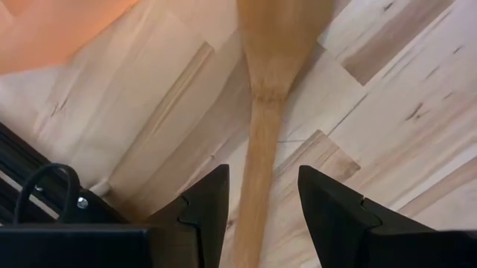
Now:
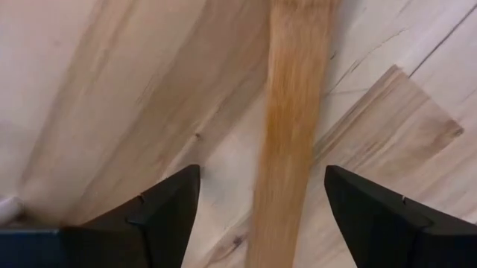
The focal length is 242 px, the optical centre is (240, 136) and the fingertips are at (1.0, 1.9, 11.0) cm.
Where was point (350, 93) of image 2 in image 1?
[295, 141]
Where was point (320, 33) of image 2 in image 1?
[275, 112]
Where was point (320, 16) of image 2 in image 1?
[275, 105]
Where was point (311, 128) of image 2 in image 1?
[272, 159]
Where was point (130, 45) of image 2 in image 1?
[181, 109]
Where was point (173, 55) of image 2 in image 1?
[202, 115]
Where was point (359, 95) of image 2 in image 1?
[300, 143]
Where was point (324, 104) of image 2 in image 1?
[281, 146]
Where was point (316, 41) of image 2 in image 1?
[273, 116]
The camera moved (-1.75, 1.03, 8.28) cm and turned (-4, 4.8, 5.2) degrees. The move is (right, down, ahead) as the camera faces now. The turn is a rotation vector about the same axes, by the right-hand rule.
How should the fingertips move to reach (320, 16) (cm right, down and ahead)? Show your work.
Same point in image 1: (275, 105)
Lens distortion: small
With the camera's turn undone = (275, 105) rotated by (4, -4.8, -5.2) degrees = (251, 86)
Disparity in y = 86 - 16 = 70 px
Pixels from centre = 86 - 136 = -50 px
Depth = (focal length * move down - pixels from centre * move ahead) / disparity = (242 * 1.03 - (-50) * 8.28) / 70 = (249.26 - (-414)) / 70 = 663.26 / 70 = 9.5 cm
Right of the camera = (x - centre x) * depth / focal length = (320 - 240) * 9.5 / 242 = 3.1 cm
Down from the camera = (y - centre y) * depth / focal length = (16 - 136) * 9.5 / 242 = -4.7 cm
Offset = (right, down, depth) - fingertips = (3.1, -4.7, 9.5) - (1.0, 1.9, 11.0) = (2.1, -6.6, -1.5) cm
Between the fingers? no
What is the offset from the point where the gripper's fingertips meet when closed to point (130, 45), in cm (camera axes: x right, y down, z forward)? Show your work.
Same point in image 1: (181, 109)
Lens distortion: small
With the camera's turn undone = (181, 109) rotated by (4, -4.8, -5.2) degrees = (155, 97)
Disparity in y = 97 - 45 = 52 px
Pixels from centre = 97 - 136 = -39 px
Depth = (focal length * move down - pixels from centre * move ahead) / disparity = (242 * 1.03 - (-39) * 8.28) / 52 = (249.26 - (-322.92)) / 52 = 572.18 / 52 = 11.0 cm
Right of the camera = (x - centre x) * depth / focal length = (130 - 240) * 11.0 / 242 = -5.0 cm
Down from the camera = (y - centre y) * depth / focal length = (45 - 136) * 11.0 / 242 = -4.1 cm
Offset = (right, down, depth) - fingertips = (-5.0, -4.1, 11.0) - (1.0, 1.9, 11.0) = (-6.0, -6.0, 0.0) cm
Between the fingers? no
